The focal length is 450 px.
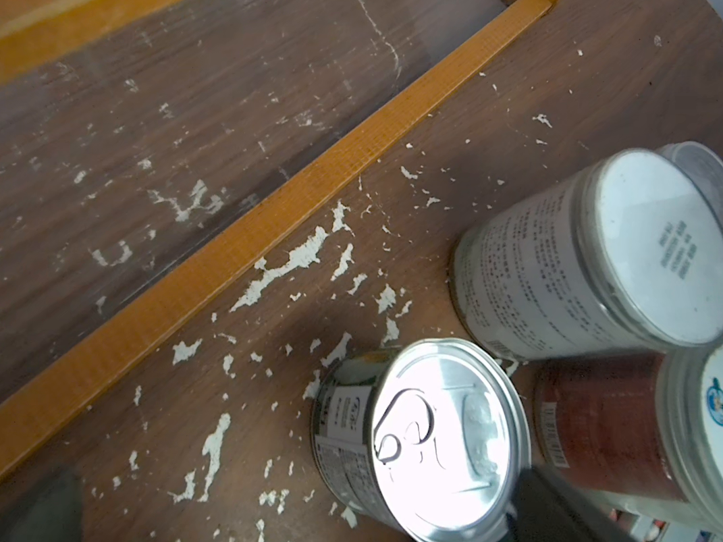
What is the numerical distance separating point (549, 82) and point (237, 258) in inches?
11.74

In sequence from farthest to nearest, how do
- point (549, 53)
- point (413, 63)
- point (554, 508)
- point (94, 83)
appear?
point (549, 53)
point (413, 63)
point (94, 83)
point (554, 508)

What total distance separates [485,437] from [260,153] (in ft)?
0.55

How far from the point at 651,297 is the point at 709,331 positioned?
0.105 feet

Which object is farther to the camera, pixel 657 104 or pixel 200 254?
pixel 657 104

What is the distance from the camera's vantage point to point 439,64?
0.30m

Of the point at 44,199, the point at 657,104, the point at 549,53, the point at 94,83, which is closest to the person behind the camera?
the point at 44,199

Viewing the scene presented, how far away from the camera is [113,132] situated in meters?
0.21

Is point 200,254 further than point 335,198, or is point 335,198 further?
point 335,198

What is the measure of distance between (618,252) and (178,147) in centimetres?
20.7

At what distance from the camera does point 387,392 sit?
184mm

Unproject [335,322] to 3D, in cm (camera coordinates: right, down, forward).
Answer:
(-1.6, 2.5, 24.6)

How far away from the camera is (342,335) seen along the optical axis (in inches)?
9.71

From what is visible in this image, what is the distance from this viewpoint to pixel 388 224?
0.28 meters

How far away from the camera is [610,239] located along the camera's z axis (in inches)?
8.13

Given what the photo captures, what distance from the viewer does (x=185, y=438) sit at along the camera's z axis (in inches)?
7.86

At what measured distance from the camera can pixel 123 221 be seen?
0.665 feet

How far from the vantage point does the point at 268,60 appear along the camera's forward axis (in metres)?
0.26

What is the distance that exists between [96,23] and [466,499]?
0.19 meters

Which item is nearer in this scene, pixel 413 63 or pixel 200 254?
pixel 200 254

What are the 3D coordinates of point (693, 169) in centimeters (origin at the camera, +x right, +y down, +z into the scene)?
(20.5, -6.2, 32.0)

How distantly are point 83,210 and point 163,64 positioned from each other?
0.09 metres

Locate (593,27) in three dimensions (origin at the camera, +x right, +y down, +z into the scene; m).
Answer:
(0.200, -0.203, 0.423)
